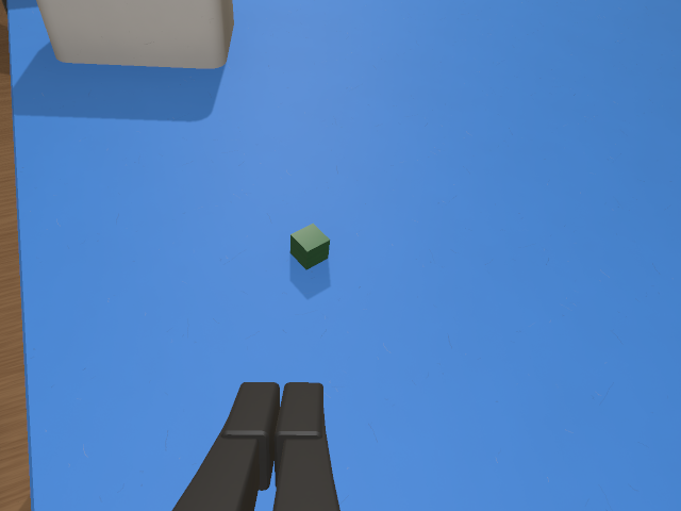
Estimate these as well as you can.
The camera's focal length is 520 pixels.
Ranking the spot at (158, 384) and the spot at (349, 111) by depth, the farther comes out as the spot at (349, 111).
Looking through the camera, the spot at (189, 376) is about 28.1 cm away.
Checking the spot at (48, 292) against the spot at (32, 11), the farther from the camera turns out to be the spot at (32, 11).
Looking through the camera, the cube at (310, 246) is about 32.7 cm away.
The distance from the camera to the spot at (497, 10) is 63.3 cm.
